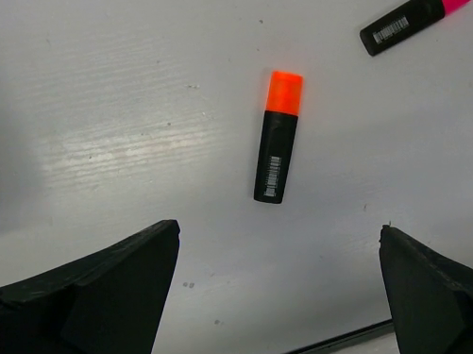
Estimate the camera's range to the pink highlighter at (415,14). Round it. About 0.31 meters.
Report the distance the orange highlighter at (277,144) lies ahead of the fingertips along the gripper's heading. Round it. About 0.13 meters.
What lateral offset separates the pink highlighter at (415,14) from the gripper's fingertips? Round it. Right by 0.11 meters.
